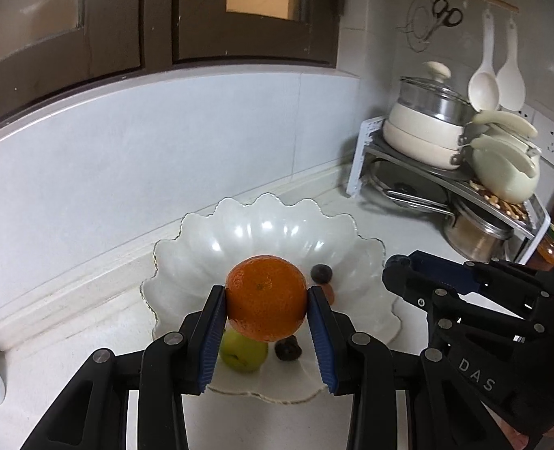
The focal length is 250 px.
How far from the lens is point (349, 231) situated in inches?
13.14

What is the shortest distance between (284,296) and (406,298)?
0.077 m

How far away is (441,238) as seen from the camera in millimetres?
434

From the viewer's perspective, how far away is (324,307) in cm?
10.0

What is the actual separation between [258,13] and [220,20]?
80 millimetres

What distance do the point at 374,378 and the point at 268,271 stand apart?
0.072 metres

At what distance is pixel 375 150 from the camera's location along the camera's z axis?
16.41 inches

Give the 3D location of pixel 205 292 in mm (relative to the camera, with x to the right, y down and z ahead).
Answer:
(-90, 84, 296)

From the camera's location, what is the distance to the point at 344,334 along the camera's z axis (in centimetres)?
8.3

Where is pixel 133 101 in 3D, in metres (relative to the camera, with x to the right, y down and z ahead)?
(-0.146, -0.129, 0.203)

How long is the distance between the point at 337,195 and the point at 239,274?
444mm

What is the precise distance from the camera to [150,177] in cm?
26.5

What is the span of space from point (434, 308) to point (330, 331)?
6.1cm

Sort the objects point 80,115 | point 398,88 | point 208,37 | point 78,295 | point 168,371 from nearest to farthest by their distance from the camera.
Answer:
point 168,371
point 80,115
point 78,295
point 208,37
point 398,88

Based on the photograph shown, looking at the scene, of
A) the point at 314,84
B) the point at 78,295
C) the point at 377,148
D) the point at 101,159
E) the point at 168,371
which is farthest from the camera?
the point at 377,148

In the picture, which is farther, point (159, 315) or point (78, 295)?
point (78, 295)

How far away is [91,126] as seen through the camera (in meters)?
0.184

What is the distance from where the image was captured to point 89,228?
234 mm

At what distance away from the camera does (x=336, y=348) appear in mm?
75

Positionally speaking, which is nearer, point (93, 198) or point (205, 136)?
point (93, 198)

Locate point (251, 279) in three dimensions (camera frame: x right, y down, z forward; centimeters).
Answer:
(-1.2, 2.5, 11.5)

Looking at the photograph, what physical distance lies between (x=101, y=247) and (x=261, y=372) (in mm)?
240
